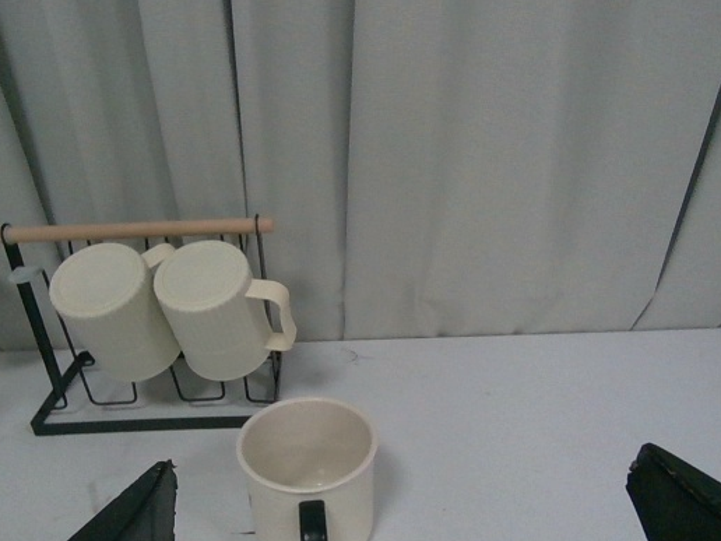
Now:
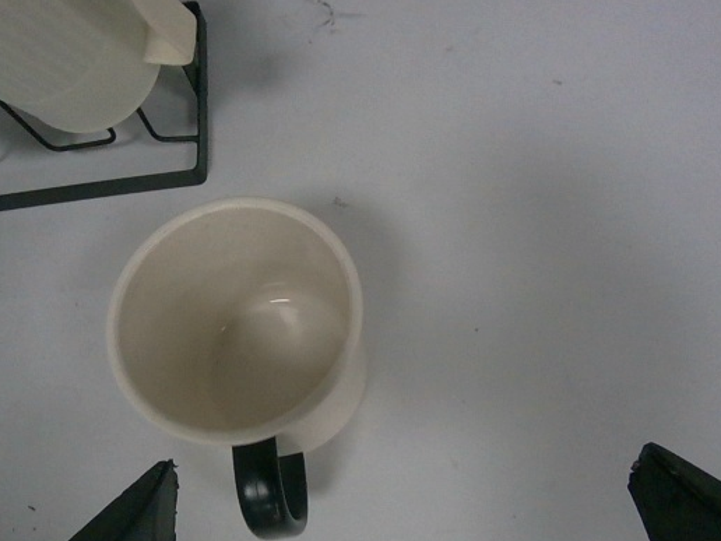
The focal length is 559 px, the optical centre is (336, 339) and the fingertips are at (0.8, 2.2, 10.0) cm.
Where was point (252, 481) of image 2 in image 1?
[308, 530]
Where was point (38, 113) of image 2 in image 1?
[197, 364]
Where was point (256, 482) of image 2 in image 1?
[310, 531]
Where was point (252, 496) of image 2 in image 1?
[307, 540]
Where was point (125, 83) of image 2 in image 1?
[252, 355]
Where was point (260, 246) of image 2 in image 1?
[317, 432]
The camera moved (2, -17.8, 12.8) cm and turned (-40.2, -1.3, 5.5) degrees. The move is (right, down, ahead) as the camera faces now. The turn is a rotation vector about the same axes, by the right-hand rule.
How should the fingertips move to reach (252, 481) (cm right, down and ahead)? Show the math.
In image 1: (308, 530)
Lens distortion: small
With the camera's turn undone = (308, 530) rotated by (40.2, 1.3, -5.5) degrees = (320, 123)
Shift in y = 123 − 481 = -358 px
Pixels from centre = 123 − 339 = -216 px
Depth = (focal length × move down − pixels from centre × move ahead) ÷ shift = (559 × (-17.8) − (-216) × 12.8) ÷ (-358) = (-9950.2 − (-2764.8)) ÷ (-358) = -7185.4 ÷ (-358) = 20.1 cm
Right of the camera = (x − centre x) × depth ÷ focal length = (252 − 336) × 20.1 ÷ 559 = -3.0 cm
Down from the camera = (y − centre y) × depth ÷ focal length = (481 − 339) × 20.1 ÷ 559 = 5.1 cm
Offset = (right, down, depth) − fingertips = (-3.0, 5.1, 20.1) − (0.8, 2.2, 10.0) = (-3.8, 2.9, 10.1) cm
If I closed now, would that point be between the fingertips? no
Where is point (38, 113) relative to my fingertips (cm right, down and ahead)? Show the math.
In image 1: (197, 364)
Lens distortion: small
With the camera's turn undone = (197, 364) rotated by (40.2, 1.3, -5.5) degrees = (159, -71)
Shift in y = -71 − 113 = -184 px
Pixels from centre = -71 − 339 = -410 px
Depth = (focal length × move down − pixels from centre × move ahead) ÷ shift = (559 × (-17.8) − (-410) × 12.8) ÷ (-184) = (-9950.2 − (-5248)) ÷ (-184) = -4702.2 ÷ (-184) = 25.6 cm
Right of the camera ≈ -13.9 cm
Down from the camera ≈ -10.4 cm
Offset = (right, down, depth) − fingertips = (-13.9, -10.4, 25.6) − (0.8, 2.2, 10.0) = (-14.7, -12.6, 15.6) cm
If I closed now, would that point be between the fingertips? no
